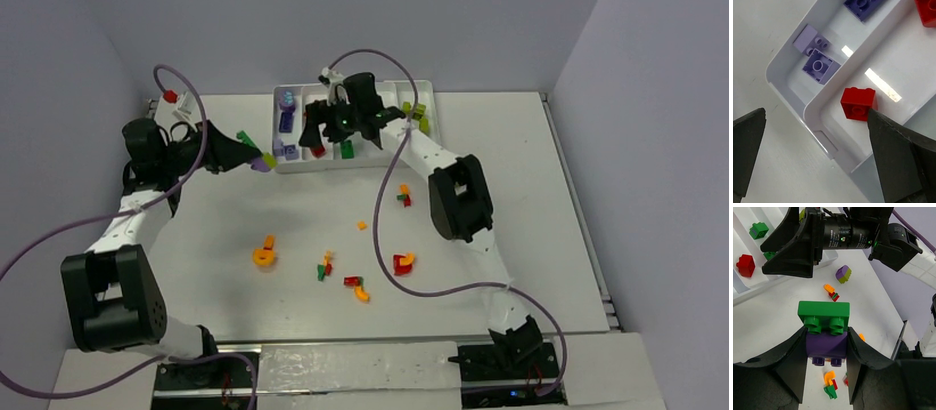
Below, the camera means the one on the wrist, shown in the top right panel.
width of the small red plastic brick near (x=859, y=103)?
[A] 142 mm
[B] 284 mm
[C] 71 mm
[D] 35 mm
[D] 35 mm
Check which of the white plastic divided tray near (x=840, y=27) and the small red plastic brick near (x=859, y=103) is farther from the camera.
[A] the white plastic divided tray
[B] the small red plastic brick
[A] the white plastic divided tray
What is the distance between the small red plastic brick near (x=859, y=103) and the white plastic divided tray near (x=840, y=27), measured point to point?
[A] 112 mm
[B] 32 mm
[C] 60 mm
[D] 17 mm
[A] 112 mm
